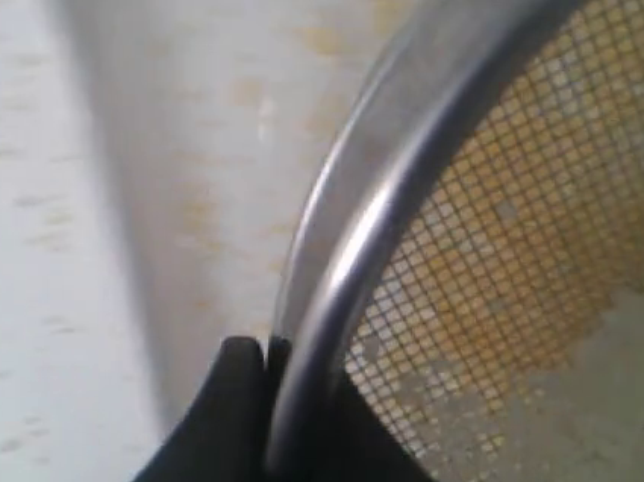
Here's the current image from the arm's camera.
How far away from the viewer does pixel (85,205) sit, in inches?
approximately 6.4 inches

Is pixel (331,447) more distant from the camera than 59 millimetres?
yes

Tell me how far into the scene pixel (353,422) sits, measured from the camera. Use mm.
approximately 91 millimetres

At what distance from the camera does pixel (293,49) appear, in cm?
approximately 15.5 centimetres

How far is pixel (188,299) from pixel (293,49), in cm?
approximately 6.1 centimetres

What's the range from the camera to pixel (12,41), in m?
approximately 0.148 metres

